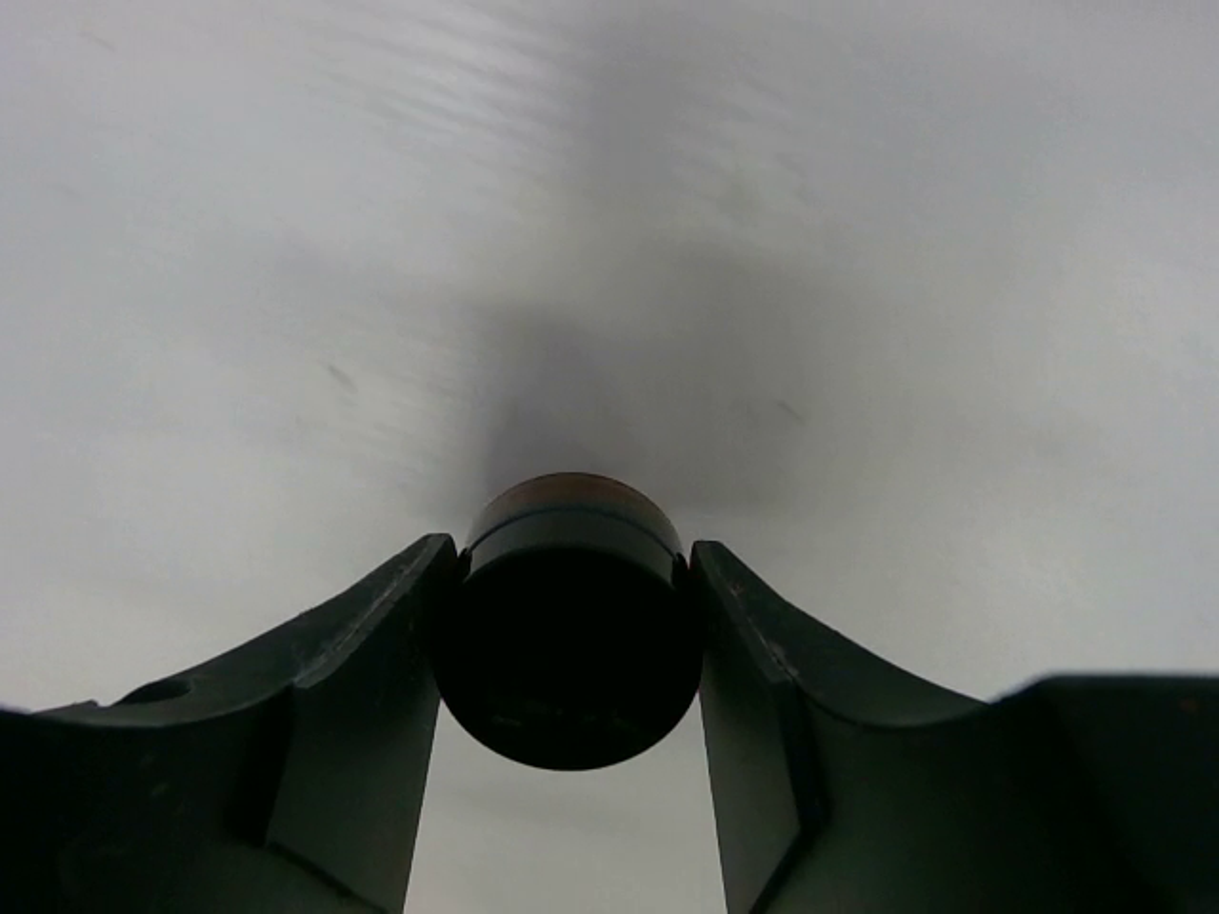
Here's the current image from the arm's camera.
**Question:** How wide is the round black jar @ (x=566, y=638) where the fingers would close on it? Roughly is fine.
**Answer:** 40 mm

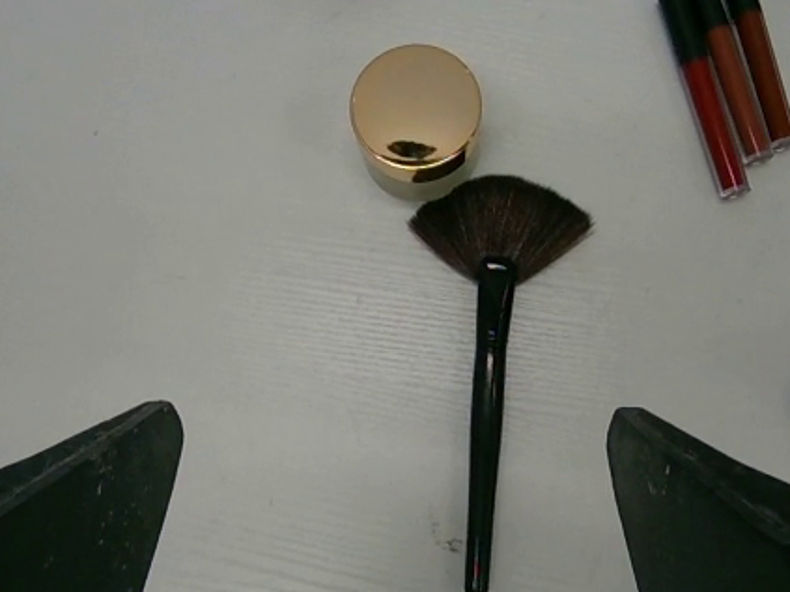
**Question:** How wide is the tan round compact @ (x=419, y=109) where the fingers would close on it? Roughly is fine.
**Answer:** 53 mm

